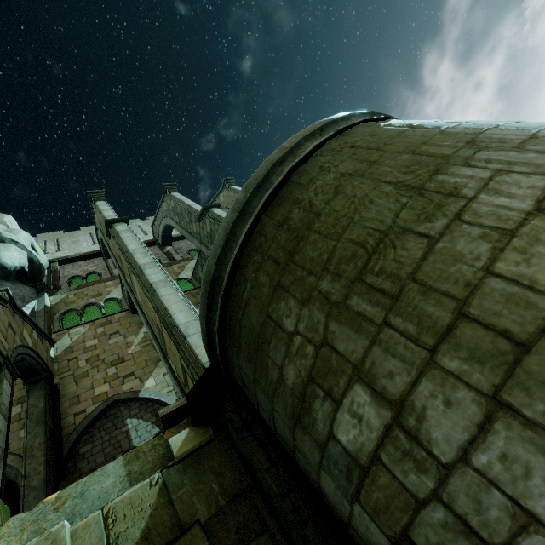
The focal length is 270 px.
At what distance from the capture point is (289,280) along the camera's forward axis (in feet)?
9.27

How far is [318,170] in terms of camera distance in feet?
10.5

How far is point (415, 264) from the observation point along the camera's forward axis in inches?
81.4

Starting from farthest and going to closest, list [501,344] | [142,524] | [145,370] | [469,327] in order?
[145,370]
[142,524]
[469,327]
[501,344]

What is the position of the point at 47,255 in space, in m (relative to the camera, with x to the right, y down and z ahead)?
(-19.49, -1.51, 23.58)

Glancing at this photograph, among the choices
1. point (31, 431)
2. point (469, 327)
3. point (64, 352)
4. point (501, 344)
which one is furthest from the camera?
point (64, 352)

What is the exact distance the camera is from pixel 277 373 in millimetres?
2955

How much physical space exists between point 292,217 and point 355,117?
2.09 m

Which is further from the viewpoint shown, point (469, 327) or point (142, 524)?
point (142, 524)

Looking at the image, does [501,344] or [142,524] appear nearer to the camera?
[501,344]

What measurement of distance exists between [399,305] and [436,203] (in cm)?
89

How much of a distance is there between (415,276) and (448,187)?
846 mm

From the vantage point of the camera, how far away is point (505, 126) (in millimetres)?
2711

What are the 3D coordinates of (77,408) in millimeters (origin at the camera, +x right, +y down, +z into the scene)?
(-7194, 5000, 10031)

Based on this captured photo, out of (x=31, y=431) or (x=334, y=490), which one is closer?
(x=334, y=490)

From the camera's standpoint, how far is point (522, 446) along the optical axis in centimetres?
145

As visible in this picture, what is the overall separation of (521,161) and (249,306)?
2794mm

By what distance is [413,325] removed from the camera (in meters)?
1.94

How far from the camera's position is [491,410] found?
1558 millimetres

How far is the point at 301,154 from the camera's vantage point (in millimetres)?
3488

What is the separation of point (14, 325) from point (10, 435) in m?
3.89

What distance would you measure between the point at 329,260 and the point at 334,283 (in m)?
0.23

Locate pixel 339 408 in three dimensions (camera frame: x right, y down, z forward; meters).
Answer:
(0.56, 1.14, 2.28)
